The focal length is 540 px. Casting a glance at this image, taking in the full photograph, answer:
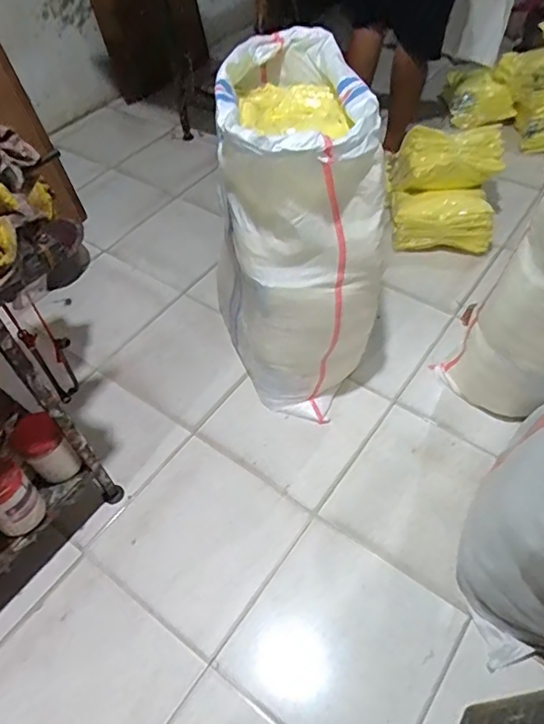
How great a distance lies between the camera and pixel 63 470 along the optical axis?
1.21 meters

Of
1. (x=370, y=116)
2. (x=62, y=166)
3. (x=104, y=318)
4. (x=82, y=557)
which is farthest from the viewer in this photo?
(x=62, y=166)

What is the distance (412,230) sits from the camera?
5.956ft

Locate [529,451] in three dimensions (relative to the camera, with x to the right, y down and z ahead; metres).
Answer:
(0.513, 0.179, 1.066)

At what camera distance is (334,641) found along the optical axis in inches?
45.29

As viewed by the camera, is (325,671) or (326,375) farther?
(326,375)

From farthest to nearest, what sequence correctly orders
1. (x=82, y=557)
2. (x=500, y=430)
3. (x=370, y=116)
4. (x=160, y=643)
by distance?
1. (x=500, y=430)
2. (x=82, y=557)
3. (x=160, y=643)
4. (x=370, y=116)

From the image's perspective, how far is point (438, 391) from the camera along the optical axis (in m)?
1.55

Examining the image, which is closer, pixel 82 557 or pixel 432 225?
pixel 82 557

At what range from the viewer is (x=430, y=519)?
1300 mm

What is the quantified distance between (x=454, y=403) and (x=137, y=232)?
4.486 ft

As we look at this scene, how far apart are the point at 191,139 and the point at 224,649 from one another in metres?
2.19

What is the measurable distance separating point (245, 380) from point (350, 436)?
34.9cm

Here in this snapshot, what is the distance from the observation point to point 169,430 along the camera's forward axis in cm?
151.2

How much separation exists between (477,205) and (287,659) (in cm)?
151.0

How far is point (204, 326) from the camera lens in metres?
1.73

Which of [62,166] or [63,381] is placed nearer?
[63,381]

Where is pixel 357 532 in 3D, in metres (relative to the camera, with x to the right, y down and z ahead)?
(0.207, 0.411, 1.292)

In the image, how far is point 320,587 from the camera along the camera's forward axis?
1.21 metres

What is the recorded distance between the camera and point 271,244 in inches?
43.85

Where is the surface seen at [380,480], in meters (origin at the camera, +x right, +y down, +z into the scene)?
(0.280, 0.306, 1.380)

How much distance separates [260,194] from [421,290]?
3.019 ft

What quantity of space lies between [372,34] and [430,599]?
6.605ft
